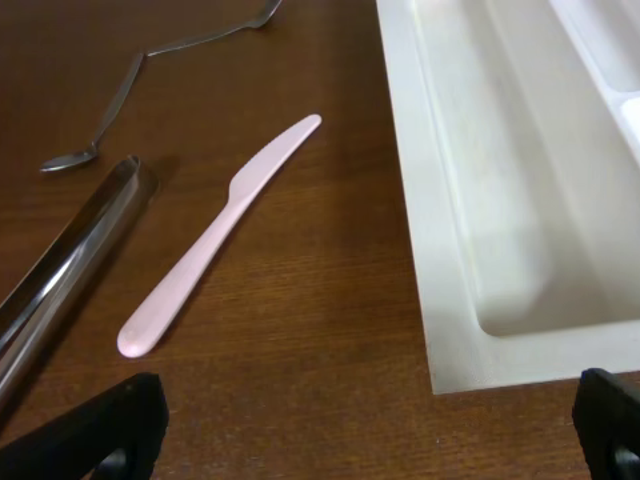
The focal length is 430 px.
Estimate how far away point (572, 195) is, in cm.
21.7
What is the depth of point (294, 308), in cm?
21.4
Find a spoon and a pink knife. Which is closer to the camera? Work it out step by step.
Spoon: at (74, 159), depth ≈ 29.6 cm
Pink knife: at (151, 319), depth ≈ 21.8 cm
Depths: 21.8 < 29.6
Answer: pink knife
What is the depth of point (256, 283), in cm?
22.4
